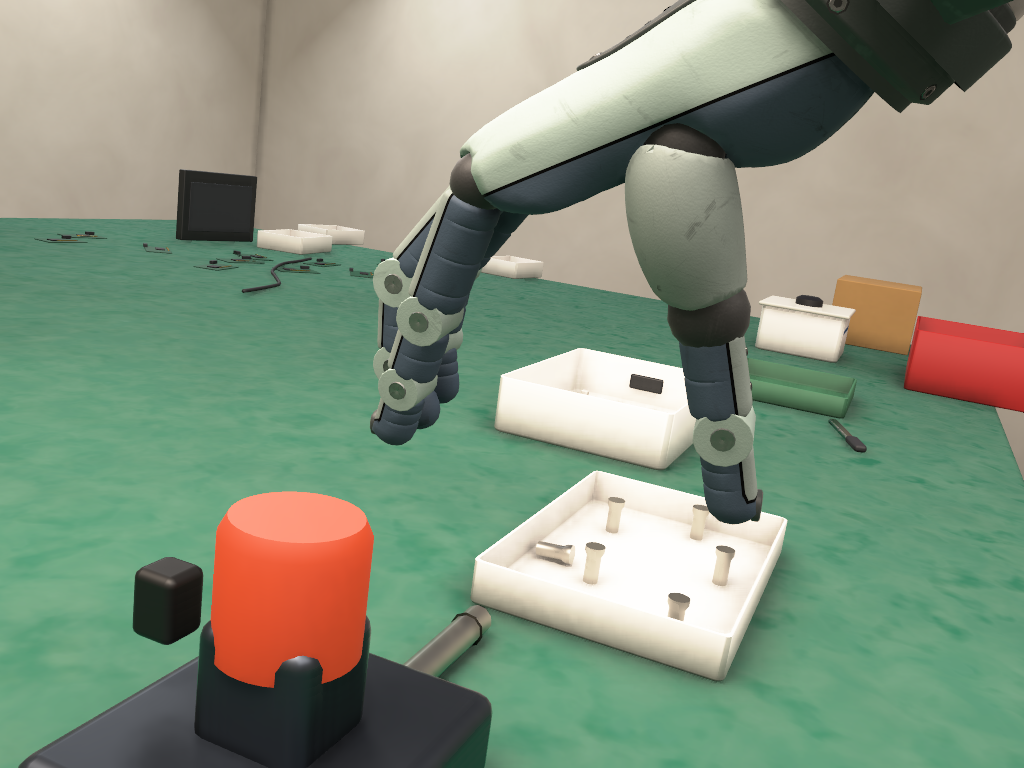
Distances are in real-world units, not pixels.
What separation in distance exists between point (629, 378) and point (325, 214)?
3029mm

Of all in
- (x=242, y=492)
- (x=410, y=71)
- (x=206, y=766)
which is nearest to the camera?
(x=206, y=766)

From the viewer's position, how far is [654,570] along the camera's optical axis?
2.588ft

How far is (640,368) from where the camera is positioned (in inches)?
54.24

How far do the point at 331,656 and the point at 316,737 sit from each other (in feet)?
0.125

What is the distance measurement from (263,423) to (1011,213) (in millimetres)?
2864

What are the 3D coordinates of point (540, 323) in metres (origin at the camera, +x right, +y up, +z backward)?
(0.062, 0.133, -2.059)

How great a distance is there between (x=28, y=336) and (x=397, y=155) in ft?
9.178

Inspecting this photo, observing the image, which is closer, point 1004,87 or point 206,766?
point 206,766

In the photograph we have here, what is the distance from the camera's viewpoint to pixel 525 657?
0.624m

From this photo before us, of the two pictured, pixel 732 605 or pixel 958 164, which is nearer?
pixel 732 605

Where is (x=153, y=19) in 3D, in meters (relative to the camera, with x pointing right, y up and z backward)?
(-1.358, 1.380, -3.555)

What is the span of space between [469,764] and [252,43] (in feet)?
13.544

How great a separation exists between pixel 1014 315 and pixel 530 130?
132.84 inches

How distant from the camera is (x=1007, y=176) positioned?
3.081 m

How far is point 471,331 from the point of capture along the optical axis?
184.1 cm

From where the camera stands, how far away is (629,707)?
58.1cm

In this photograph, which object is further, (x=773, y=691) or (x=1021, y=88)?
(x=1021, y=88)

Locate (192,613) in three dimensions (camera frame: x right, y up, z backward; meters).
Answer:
(-0.154, -0.111, -0.452)

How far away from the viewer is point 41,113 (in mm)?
3200

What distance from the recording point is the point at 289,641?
1.283 feet

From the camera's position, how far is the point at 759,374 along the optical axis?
1744 millimetres

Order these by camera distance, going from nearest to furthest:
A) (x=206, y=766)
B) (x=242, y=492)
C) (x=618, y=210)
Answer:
(x=206, y=766)
(x=242, y=492)
(x=618, y=210)
